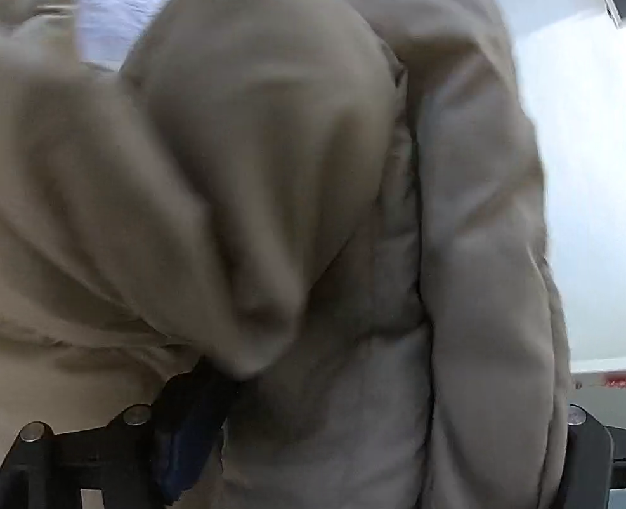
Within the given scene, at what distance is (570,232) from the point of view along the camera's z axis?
3.826ft

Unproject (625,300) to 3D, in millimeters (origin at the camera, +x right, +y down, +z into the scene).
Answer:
(1134, 188, 1109)

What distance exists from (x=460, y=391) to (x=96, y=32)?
27.2 cm

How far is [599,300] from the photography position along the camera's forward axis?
1183mm

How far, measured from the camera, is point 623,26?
0.763 m

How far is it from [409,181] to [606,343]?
1633 millimetres

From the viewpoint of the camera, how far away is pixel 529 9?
93.9 centimetres

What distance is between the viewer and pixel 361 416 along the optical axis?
8.3cm

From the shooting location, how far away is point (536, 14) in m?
0.934

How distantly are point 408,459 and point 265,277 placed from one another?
49 mm

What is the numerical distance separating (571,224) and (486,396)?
1.392 meters

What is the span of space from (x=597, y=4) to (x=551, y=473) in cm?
135.1

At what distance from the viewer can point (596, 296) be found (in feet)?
3.891

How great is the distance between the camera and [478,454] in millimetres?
63

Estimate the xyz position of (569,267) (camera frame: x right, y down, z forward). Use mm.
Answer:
(925, 58, 1220)

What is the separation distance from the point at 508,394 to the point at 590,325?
1585 millimetres

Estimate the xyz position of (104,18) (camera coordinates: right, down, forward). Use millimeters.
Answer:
(-143, -152, 201)

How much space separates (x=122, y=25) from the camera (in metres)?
0.209
